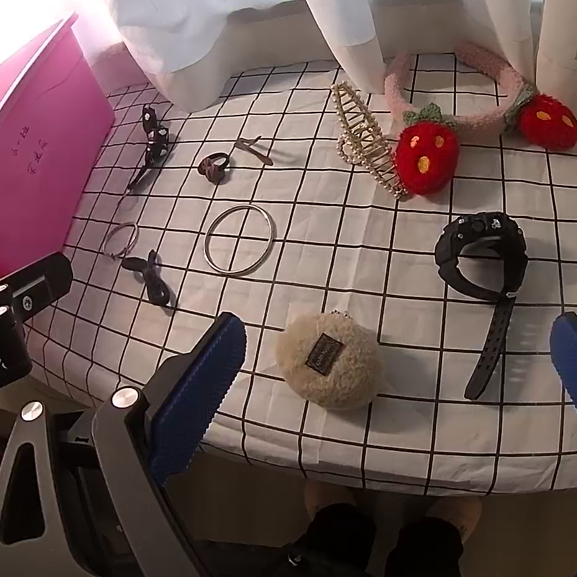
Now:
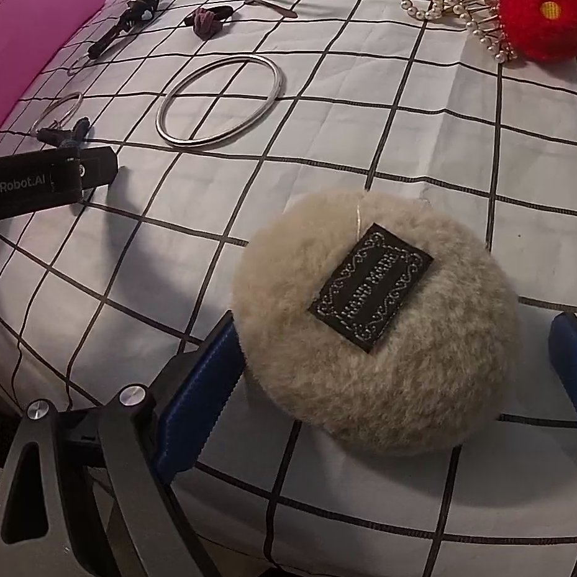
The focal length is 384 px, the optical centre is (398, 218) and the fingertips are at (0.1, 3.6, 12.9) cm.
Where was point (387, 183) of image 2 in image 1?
[334, 293]
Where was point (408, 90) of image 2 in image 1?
[343, 230]
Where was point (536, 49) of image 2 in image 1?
[418, 188]
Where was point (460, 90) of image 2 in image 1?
[371, 226]
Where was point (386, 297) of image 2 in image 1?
[328, 358]
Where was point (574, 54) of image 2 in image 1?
[447, 181]
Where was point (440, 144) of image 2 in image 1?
[358, 267]
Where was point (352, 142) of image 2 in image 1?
[315, 270]
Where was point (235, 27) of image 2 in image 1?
[233, 174]
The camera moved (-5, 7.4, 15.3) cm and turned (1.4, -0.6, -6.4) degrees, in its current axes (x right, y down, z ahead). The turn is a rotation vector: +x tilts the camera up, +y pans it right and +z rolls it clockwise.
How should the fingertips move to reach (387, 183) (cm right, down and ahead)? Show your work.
Same point in image 1: (334, 293)
Lens distortion: small
With the camera's turn undone = (334, 293) rotated by (-1.4, 0.6, 6.4) degrees = (329, 295)
Disparity in y = 295 - 183 = 112 px
Pixels from centre = 295 - 218 = 77 px
Depth = (focal length * move down - pixels from centre * move ahead) / disparity = (384 * 7.4 - 77 * 15.3) / 112 = (2841.6 - 1178.1) / 112 = 1663.5 / 112 = 14.9 cm
Right of the camera = (x - centre x) * depth / focal length = (387 - 398) * 14.9 / 384 = -0.4 cm
Down from the camera = (y - centre y) * depth / focal length = (183 - 218) * 14.9 / 384 = -1.4 cm
From the fingertips = (right, down, depth) - fingertips = (-0.4, -1.4, 14.9) - (0.1, 3.6, 12.9) = (-0.5, -5.0, 2.0) cm
Between the fingers? no
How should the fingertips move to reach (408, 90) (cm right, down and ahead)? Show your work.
Same point in image 1: (343, 230)
Lens distortion: small
With the camera's turn undone = (343, 230) rotated by (-1.4, 0.6, 6.4) degrees = (346, 233)
Disparity in y = 233 - 90 = 143 px
Pixels from centre = 233 - 218 = 15 px
Depth = (focal length * move down - pixels from centre * move ahead) / disparity = (384 * 7.4 - 15 * 15.3) / 143 = (2841.6 - 229.5) / 143 = 2612.1 / 143 = 18.3 cm
Right of the camera: about 0.5 cm
Down from the camera: about -6.4 cm
From the fingertips = (right, down, depth) - fingertips = (0.5, -6.4, 18.3) - (0.1, 3.6, 12.9) = (0.4, -10.0, 5.4) cm
Between the fingers? no
